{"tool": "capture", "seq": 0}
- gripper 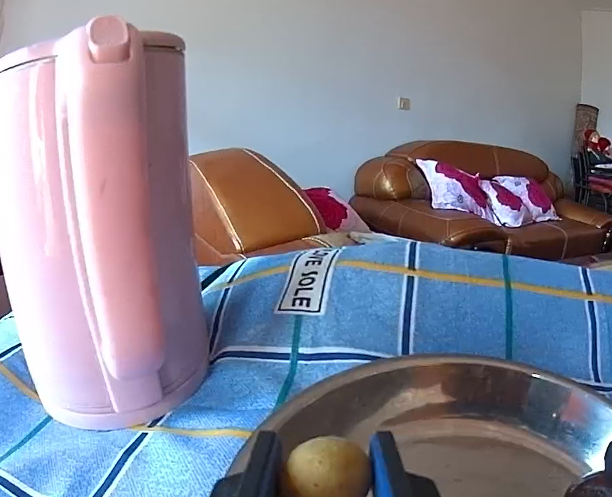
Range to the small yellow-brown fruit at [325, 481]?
Its depth is about 0.09 m.
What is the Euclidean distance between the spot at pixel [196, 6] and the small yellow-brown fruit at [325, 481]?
2.47 m or so.
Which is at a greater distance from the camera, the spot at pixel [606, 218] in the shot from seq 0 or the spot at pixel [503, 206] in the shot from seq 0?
The spot at pixel [606, 218] in the shot from seq 0, it's more distant.
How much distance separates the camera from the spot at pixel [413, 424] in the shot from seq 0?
0.21 m.
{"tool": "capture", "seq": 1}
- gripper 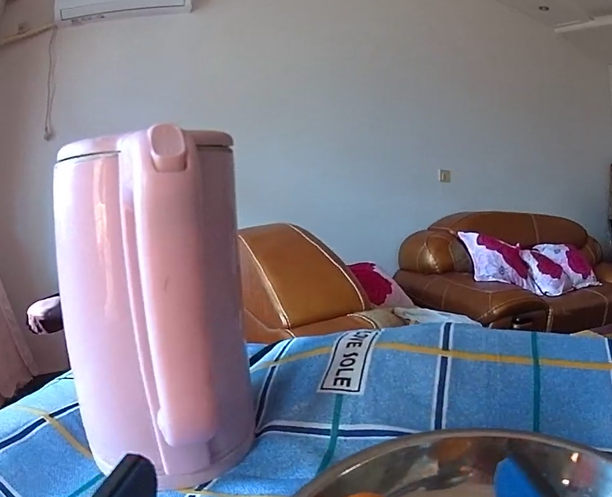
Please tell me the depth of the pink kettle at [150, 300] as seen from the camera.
About 0.16 m.
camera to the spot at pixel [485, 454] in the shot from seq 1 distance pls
That's 0.21 m.
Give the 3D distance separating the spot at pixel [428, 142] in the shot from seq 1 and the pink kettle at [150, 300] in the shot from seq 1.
Somewhere around 2.83 m.
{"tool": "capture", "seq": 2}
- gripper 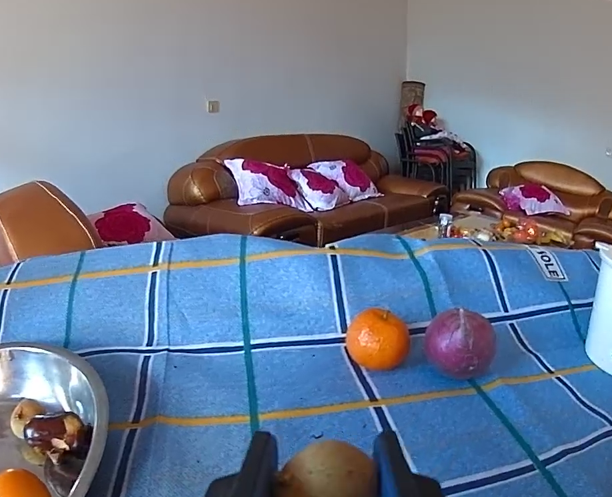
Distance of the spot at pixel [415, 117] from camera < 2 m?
nope
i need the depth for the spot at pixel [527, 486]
Roughly 0.17 m.
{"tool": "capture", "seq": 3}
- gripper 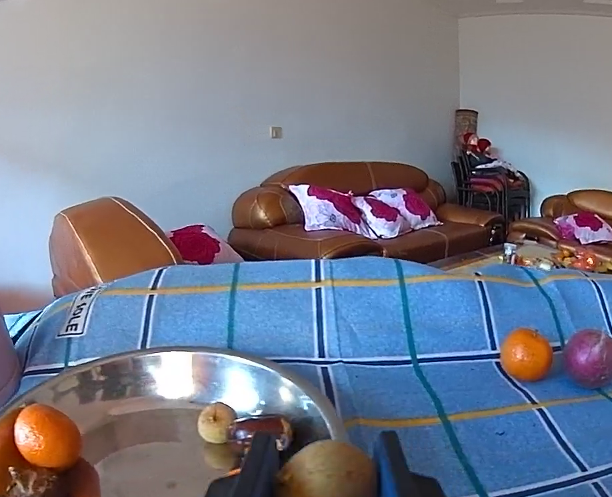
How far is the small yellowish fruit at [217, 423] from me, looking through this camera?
0.23 m, roughly.
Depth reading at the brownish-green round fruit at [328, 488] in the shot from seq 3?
Around 0.09 m.
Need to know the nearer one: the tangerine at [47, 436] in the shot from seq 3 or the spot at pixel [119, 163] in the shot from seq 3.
Pretty sure it's the tangerine at [47, 436] in the shot from seq 3.
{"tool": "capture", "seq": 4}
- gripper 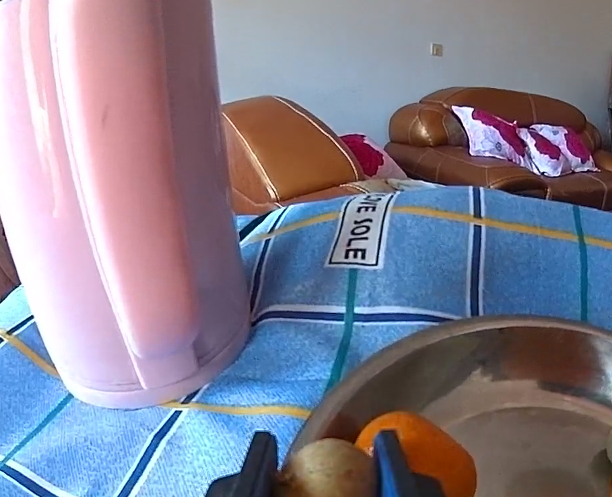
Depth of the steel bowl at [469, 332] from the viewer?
The depth is 0.18 m.
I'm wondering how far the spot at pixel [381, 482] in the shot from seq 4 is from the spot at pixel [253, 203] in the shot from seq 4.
My estimate is 1.09 m.
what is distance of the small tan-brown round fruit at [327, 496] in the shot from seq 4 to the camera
0.09 m.
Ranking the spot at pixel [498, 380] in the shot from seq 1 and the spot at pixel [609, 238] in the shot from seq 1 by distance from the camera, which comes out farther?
The spot at pixel [609, 238] in the shot from seq 1, by depth.
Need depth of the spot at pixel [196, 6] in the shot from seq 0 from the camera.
Its depth is about 1.98 m.
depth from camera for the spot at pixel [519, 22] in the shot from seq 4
I'd say 2.56 m.
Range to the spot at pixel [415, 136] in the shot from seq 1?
Roughly 2.68 m from the viewpoint.
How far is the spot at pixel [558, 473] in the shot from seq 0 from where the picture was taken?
The spot at pixel [558, 473] in the shot from seq 0 sits about 0.17 m away.
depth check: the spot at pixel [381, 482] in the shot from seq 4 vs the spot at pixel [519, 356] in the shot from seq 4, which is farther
I think the spot at pixel [519, 356] in the shot from seq 4.
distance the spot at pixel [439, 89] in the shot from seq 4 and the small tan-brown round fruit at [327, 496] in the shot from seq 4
2.87 m or so.
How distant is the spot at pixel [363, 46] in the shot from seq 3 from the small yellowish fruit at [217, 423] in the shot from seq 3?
About 3.67 m, straight-line.
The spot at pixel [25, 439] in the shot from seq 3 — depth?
It's 0.18 m away.
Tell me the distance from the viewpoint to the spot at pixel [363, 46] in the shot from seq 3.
3.30 m, roughly.
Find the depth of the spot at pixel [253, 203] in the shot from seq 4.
I'd say 1.15 m.
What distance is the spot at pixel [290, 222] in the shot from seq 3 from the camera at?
I'd estimate 2.53 m.
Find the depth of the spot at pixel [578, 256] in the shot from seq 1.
Approximately 2.55 m.
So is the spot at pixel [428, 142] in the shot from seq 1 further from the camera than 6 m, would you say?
nope
